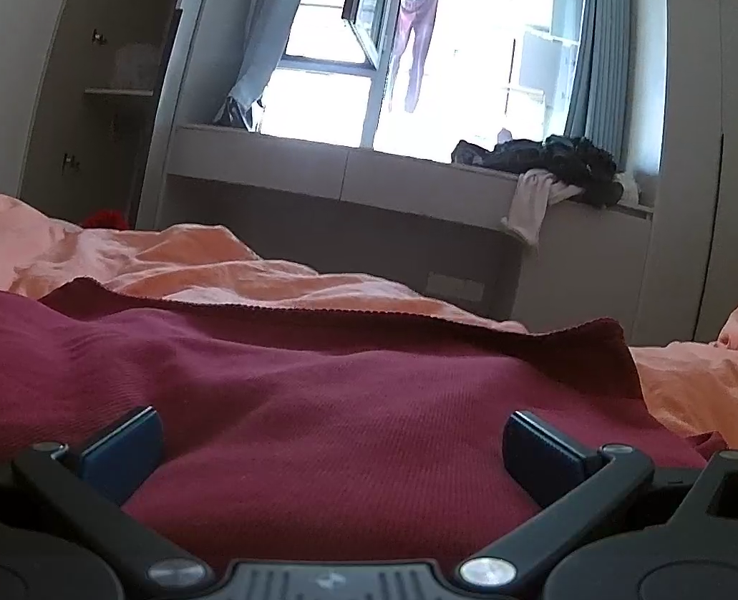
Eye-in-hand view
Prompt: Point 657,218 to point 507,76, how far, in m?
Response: approx 1.29 m

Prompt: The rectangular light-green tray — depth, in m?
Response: I can't tell, because I don't see any rectangular light-green tray.

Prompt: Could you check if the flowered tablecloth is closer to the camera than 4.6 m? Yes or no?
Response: No flowered tablecloth in view, so I can't say.

